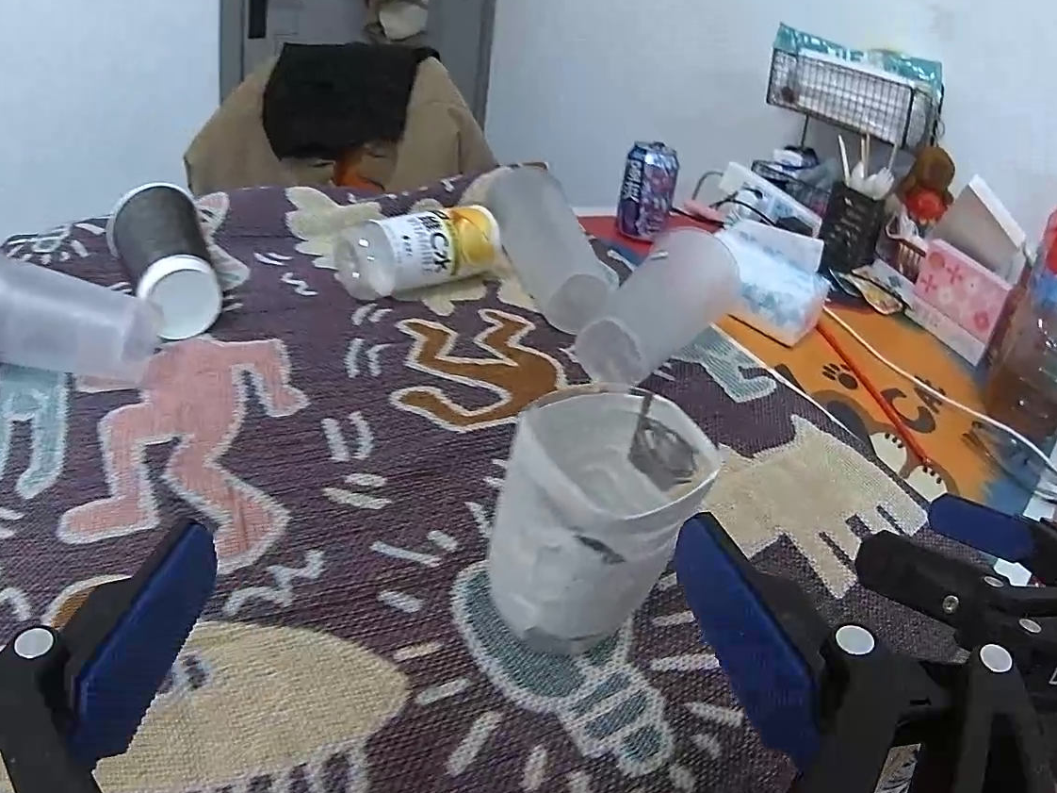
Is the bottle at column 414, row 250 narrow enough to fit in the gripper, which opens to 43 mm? no
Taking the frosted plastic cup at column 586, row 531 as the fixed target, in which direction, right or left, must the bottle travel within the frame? right
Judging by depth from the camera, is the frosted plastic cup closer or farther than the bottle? closer
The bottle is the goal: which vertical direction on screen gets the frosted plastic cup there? up
